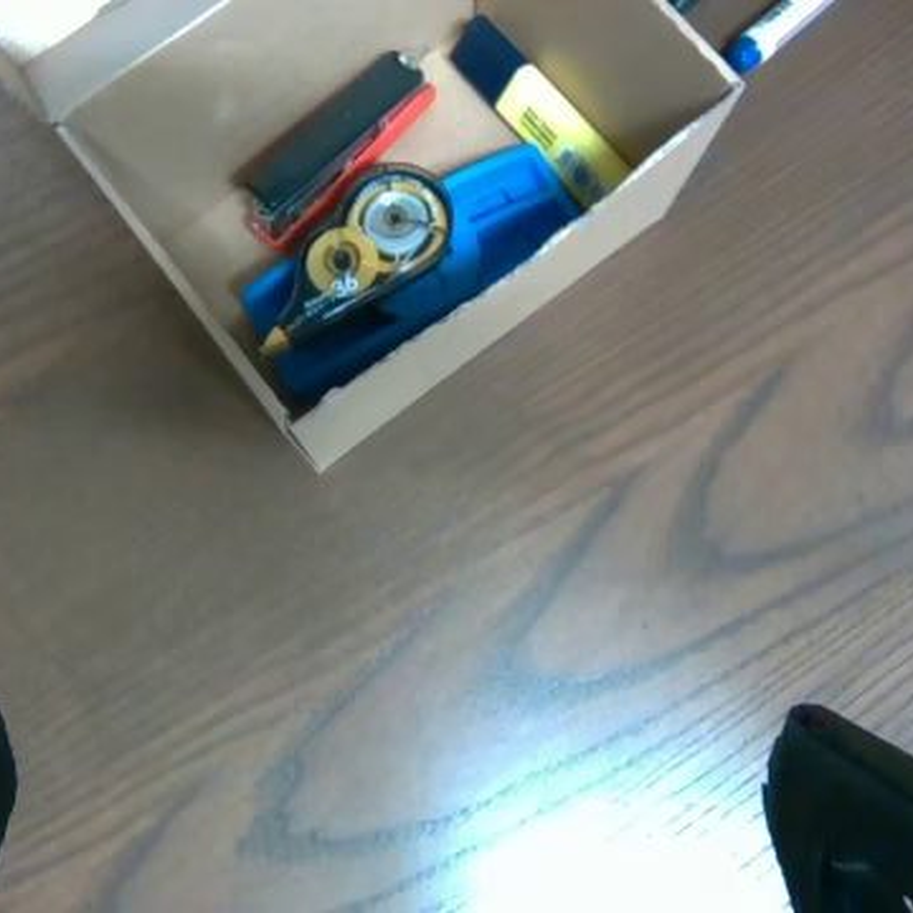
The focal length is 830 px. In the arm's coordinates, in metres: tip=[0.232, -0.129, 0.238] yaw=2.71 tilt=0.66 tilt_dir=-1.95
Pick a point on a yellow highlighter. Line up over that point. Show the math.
Yellow highlighter: pixel (523, 97)
Spot straight below the gripper: (399, 661)
Error right in the image ≈ 0.053 m
Error up in the image ≈ 0.243 m
Image right, in the arm's axes = (cos(yaw), sin(yaw)) = (cos(2.71), sin(2.71)) = (-0.908, 0.418)
Image up, in the arm's axes = (-sin(yaw), cos(yaw)) = (-0.418, -0.908)
Move = error right × image right + error up × image up = 0.053 × (-0.908, 0.418) + 0.243 × (-0.418, -0.908) = (-0.150, -0.198) m
Target = tip + move = (0.232, -0.129) + (-0.150, -0.198) = (0.082, -0.327) m
Distance to move = √((-0.150)² + (-0.198)²) = 0.248 m
Already lined up (within 0.02 m)? 0.248 ≥ 0.02, so no
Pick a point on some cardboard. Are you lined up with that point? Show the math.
Cardboard: pixel (168, 84)
Spot straight below the gripper: (399, 661)
Error right in the image ≈ -0.085 m
Error up in the image ≈ 0.209 m
Image right, in the arm's axes = (cos(yaw), sin(yaw)) = (cos(2.71), sin(2.71)) = (-0.908, 0.418)
Image up, in the arm's axes = (-sin(yaw), cos(yaw)) = (-0.418, -0.908)
Move = error right × image right + error up × image up = -0.085 × (-0.908, 0.418) + 0.209 × (-0.418, -0.908) = (-0.010, -0.225) m
Target = tip + move = (0.232, -0.129) + (-0.010, -0.225) = (0.222, -0.354) m
Distance to move = √((-0.010)² + (-0.225)²) = 0.225 m
Lined up (within 0.02 m)? 0.225 ≥ 0.02, so no
